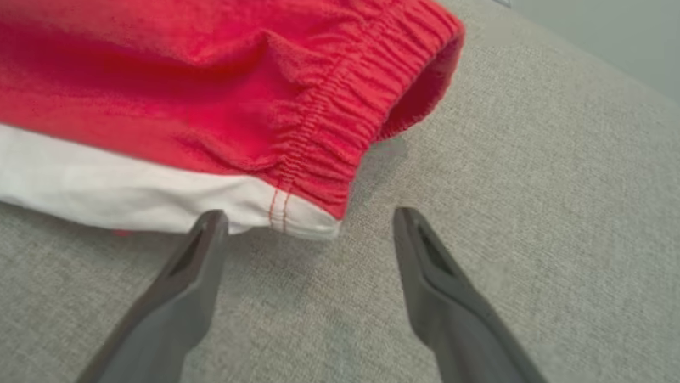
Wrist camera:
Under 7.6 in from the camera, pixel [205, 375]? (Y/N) Y.
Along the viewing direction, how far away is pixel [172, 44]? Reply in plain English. Its depth is about 4.6 in.
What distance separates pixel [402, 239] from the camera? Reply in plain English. I'd estimate 4.1 in.
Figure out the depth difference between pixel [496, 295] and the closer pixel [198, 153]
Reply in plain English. Pixel [496, 295] is farther by 2.1 in.
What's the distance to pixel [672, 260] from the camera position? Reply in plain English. Approximately 8.5 in.
